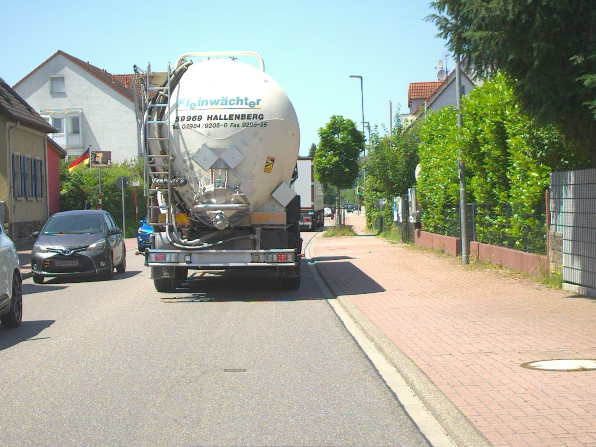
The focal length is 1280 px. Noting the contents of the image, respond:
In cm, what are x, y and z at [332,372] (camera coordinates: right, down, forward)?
(30, 132, 1136)

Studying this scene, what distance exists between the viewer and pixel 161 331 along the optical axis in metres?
15.2

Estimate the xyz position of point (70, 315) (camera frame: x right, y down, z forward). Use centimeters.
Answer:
(-325, 130, 1818)

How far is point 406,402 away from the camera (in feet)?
31.7

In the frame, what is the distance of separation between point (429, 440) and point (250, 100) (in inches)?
459

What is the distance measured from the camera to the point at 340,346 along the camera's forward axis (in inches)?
528

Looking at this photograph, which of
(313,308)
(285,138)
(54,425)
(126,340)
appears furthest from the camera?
(285,138)

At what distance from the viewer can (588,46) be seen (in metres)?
15.4

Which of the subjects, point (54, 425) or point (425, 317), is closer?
point (54, 425)

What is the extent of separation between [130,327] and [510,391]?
7057 mm

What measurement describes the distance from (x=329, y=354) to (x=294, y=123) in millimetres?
7050

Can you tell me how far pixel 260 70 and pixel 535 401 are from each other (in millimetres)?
11105

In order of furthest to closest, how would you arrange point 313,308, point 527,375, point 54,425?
point 313,308, point 527,375, point 54,425

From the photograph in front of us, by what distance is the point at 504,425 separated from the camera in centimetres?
836

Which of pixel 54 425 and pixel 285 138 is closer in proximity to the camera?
pixel 54 425

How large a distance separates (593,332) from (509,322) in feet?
5.16

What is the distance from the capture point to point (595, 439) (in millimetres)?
7721

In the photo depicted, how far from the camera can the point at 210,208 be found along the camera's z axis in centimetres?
1877

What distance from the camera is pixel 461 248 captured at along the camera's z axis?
31828 mm

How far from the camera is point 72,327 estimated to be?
1616cm

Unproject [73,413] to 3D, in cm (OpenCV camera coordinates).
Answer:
(-161, 135, 913)

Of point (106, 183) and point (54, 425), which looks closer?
point (54, 425)

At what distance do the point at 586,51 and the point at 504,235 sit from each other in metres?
10.9
